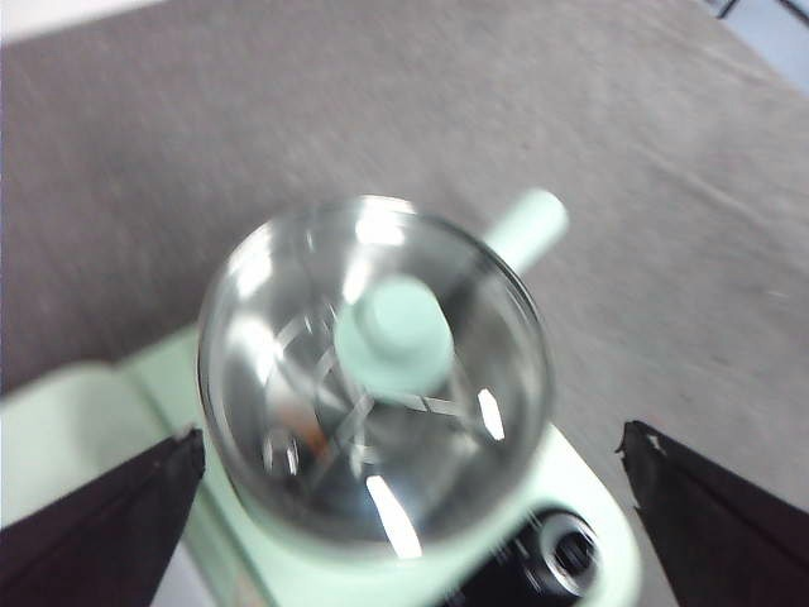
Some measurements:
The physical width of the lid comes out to 15.6cm.
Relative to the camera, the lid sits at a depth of 22.5cm.
